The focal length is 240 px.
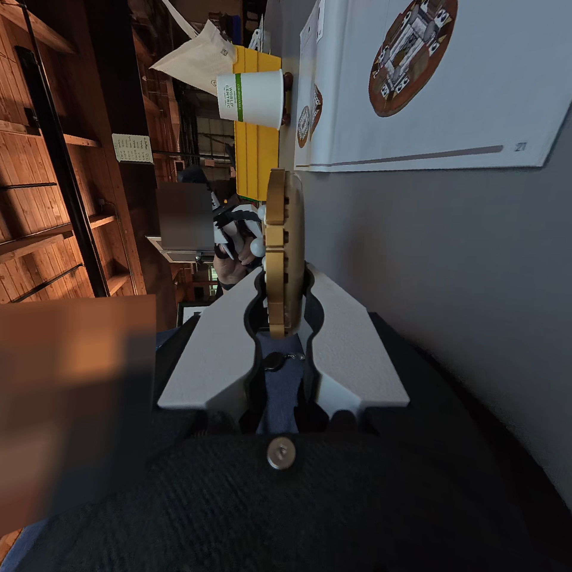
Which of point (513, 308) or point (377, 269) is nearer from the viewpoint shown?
point (513, 308)

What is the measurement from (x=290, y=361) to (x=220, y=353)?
1.036 ft

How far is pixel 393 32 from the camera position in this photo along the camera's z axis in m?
0.144

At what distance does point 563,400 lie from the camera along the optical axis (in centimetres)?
7.3

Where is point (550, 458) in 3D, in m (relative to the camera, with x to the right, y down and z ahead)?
(0.084, 0.055, 0.076)

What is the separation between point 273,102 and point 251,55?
0.169 m

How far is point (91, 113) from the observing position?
406.2cm

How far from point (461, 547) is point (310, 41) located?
1.426ft

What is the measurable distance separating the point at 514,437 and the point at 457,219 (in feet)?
0.285

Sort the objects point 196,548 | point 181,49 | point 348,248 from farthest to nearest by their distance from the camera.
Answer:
1. point 181,49
2. point 348,248
3. point 196,548

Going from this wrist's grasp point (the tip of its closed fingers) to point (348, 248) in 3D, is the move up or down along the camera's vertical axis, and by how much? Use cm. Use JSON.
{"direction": "up", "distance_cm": 2.1}

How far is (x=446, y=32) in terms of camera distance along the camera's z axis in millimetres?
109

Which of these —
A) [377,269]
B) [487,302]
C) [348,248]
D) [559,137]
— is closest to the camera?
[559,137]

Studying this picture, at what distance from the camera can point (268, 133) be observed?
1.798ft

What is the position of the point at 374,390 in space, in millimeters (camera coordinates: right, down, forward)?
(24, 29, 67)

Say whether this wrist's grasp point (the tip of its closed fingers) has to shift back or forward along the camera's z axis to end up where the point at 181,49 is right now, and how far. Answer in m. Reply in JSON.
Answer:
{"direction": "forward", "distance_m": 0.324}

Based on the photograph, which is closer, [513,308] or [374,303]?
[513,308]

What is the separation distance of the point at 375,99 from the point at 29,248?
3.995m

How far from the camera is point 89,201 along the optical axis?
4358mm

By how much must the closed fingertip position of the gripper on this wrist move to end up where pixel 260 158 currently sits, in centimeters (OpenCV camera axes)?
(-5.8, -28.7, 41.3)

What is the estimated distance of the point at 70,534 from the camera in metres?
0.042

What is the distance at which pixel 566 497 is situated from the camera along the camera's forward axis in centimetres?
7.3

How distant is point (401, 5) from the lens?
13.6 centimetres

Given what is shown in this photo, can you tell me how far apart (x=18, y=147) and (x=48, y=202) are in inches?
27.29

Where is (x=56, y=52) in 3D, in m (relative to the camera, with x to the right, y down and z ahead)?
(-3.496, -3.550, 3.655)

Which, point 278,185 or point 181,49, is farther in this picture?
point 181,49

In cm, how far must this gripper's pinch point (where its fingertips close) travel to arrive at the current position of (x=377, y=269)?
6.9
